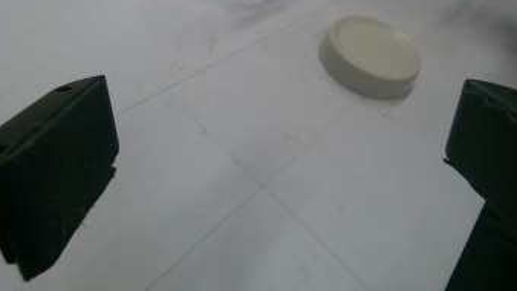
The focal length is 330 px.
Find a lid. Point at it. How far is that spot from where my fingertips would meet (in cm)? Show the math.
Where the fingertips would meet: at (276, 105), depth ≈ 10.8 cm
Lid: at (370, 55), depth ≈ 26.4 cm
Forward = object depth - fingertip depth = 26.4 - 10.8 = 15.6 cm
Right of the fingertips ≈ 8.2 cm
Down from the fingertips ≈ -4.6 cm
Total distance = √(forward² + right² + down²) = √(15.6² + 8.2² + (-4.6)²) = 18.2 cm
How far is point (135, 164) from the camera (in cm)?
18.4
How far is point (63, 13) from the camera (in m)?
0.248
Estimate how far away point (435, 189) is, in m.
0.219
